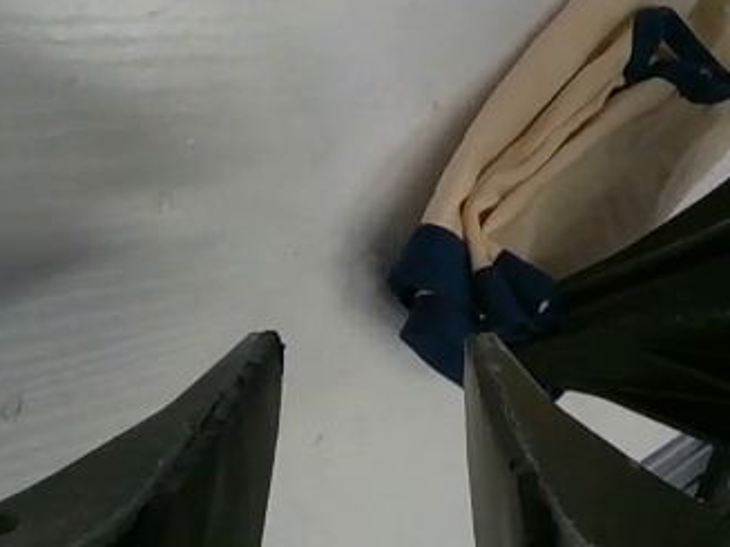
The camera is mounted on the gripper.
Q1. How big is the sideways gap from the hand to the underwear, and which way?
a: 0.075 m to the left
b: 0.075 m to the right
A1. b

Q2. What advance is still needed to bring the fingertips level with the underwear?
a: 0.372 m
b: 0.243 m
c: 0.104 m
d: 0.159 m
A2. c

